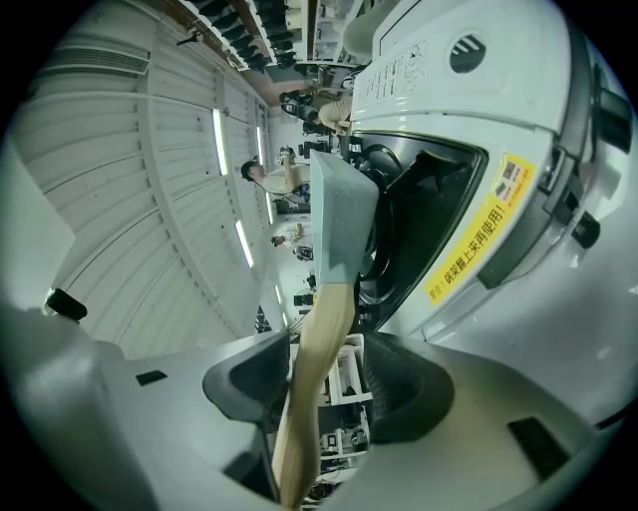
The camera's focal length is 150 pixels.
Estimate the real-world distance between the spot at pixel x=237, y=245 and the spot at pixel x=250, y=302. About 190.2 cm
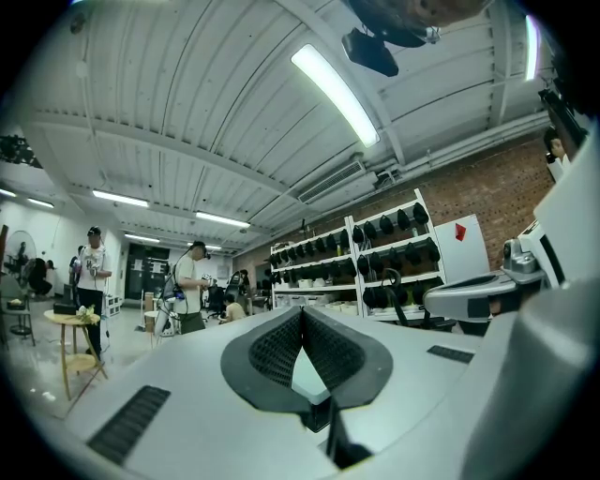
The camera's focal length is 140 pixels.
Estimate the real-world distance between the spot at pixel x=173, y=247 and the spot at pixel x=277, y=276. About 427.4 cm
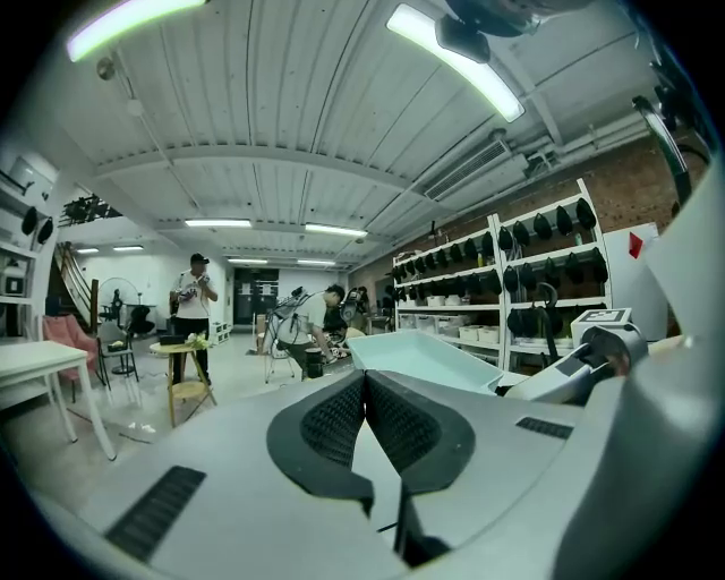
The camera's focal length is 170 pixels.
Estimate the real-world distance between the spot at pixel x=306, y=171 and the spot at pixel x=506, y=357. About 344.7 cm
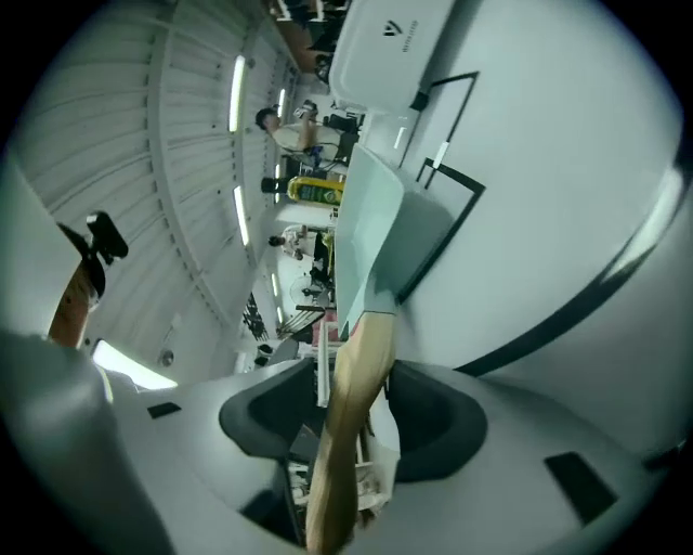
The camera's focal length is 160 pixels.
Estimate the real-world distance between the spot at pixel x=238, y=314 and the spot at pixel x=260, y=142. About 465.5 cm
